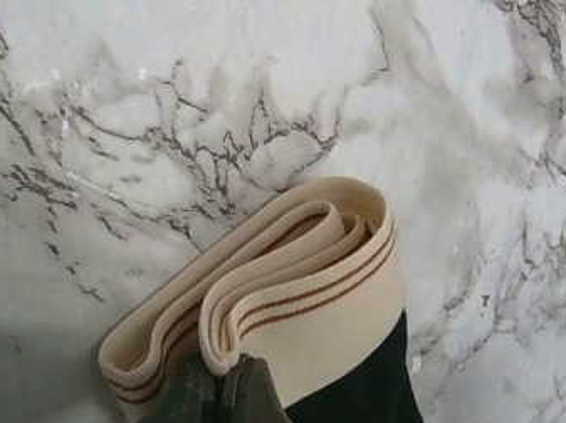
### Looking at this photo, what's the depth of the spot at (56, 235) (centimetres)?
12.7

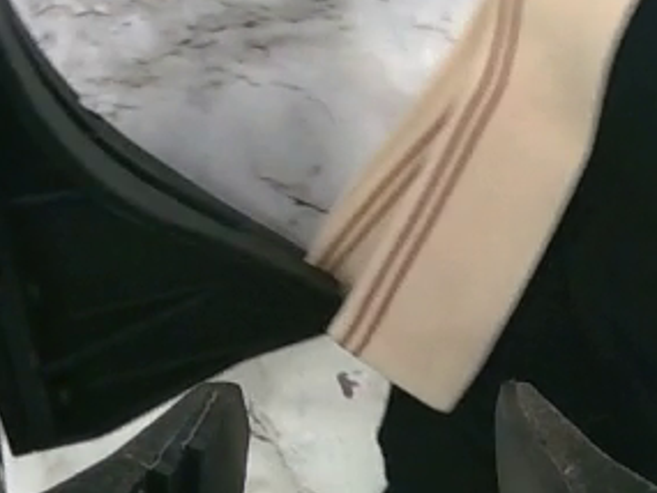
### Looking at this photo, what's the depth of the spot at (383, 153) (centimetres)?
23.7

